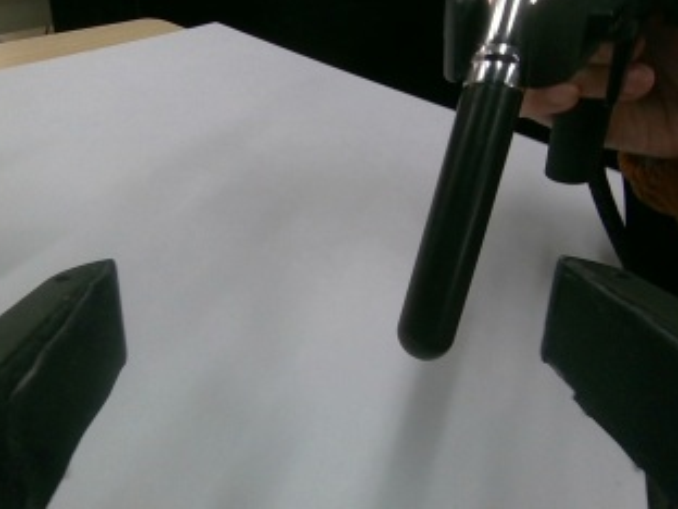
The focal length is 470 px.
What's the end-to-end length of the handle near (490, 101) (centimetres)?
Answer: 7.6
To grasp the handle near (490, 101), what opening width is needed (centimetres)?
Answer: 1.5
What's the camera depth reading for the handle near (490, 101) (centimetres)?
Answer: 12.3
